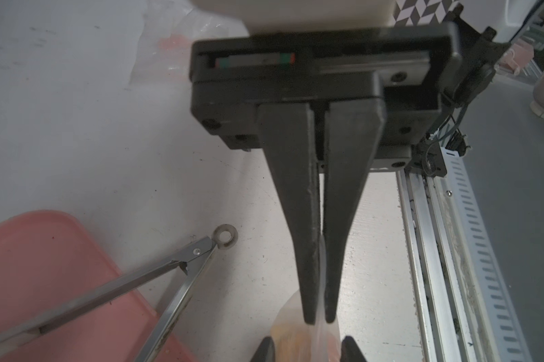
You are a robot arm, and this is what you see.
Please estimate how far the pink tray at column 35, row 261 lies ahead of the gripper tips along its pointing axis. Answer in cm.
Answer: For the fingertips to be even with the pink tray, the arm must advance 9 centimetres.
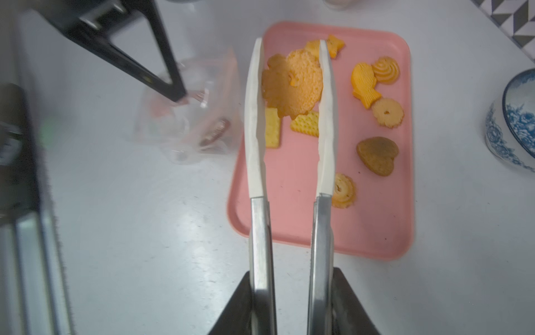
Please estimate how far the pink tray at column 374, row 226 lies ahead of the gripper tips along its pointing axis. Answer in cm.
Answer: For the fingertips to be even with the pink tray, the arm must advance 11 centimetres.
